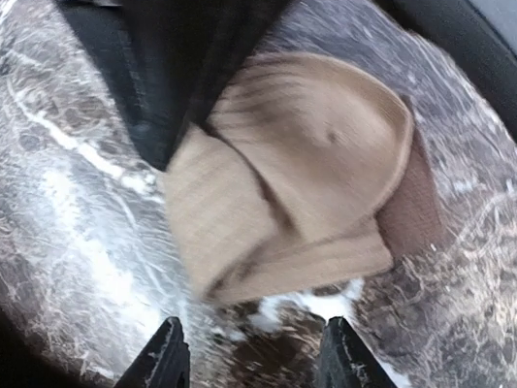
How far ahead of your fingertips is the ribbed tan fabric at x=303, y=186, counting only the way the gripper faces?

2.0 in

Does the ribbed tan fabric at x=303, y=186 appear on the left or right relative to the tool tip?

right

